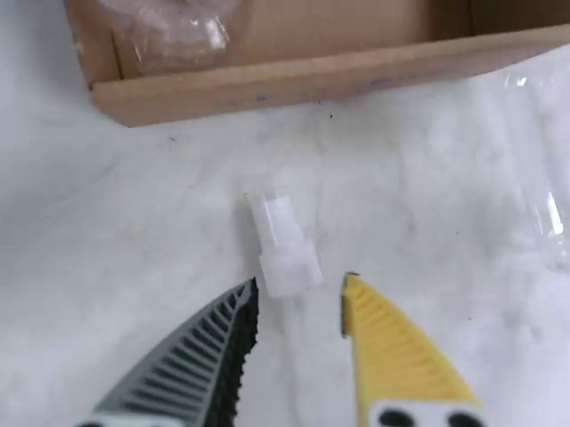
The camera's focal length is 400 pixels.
What is the depth value of pixel (522, 140)? Answer: Approx. 20.1 centimetres.
need distance pixel (512, 181) to pixel (321, 333) Answer: Approx. 12.1 centimetres.
From the camera, how far is pixel (137, 268)? Answer: Approx. 17.7 centimetres.
Quick one: pixel (537, 212) or pixel (44, 149), which is farther out from the camera? Answer: Pixel (537, 212).
What's the camera depth reading for pixel (321, 333)? Answer: Approx. 19.1 centimetres.
What is the depth value of pixel (322, 157)? Answer: Approx. 18.5 centimetres.
Estimate depth: pixel (512, 181). Answer: Approx. 20.2 centimetres.
Could you tell me how far apart pixel (537, 212) and pixel (322, 157) really are? Answer: Approx. 11.6 centimetres.
